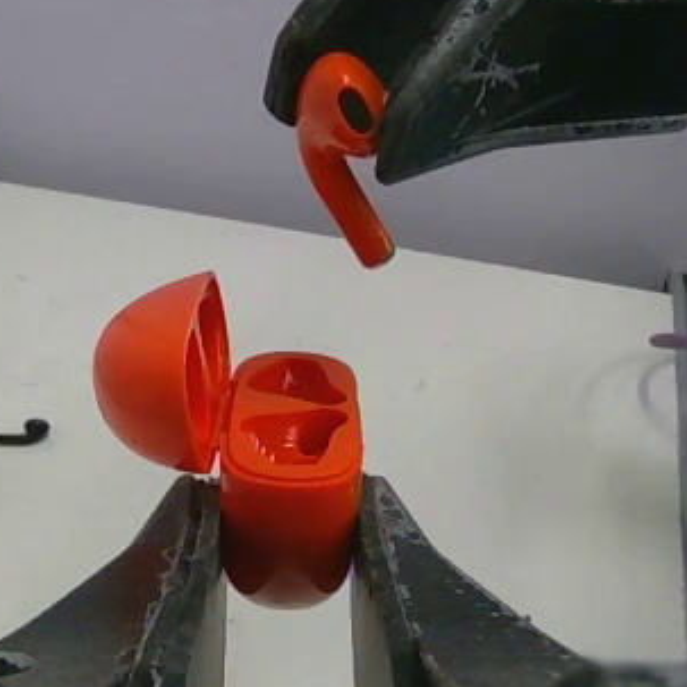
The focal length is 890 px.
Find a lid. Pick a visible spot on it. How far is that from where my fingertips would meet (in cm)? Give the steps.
Where the fingertips would meet: pixel (294, 500), depth ≈ 14.9 cm
Lid: pixel (164, 354), depth ≈ 12.2 cm
Ahead = object depth - fingertip depth = 12.2 - 14.9 = -2.7 cm
Right of the fingertips ≈ -1.8 cm
Down from the fingertips ≈ -2.3 cm
Straight-line distance = √(ahead² + right² + down²) = √((-2.7)² + (-1.8)² + (-2.3)²) = 4.0 cm
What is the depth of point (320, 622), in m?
0.434
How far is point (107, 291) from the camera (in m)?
0.696
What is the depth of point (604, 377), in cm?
61.8
